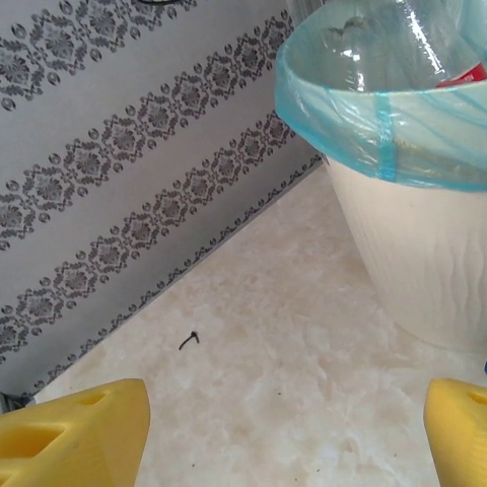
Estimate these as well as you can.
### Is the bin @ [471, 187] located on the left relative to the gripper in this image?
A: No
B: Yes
A: No

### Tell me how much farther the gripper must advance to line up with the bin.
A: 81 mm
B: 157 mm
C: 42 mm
B: 157 mm

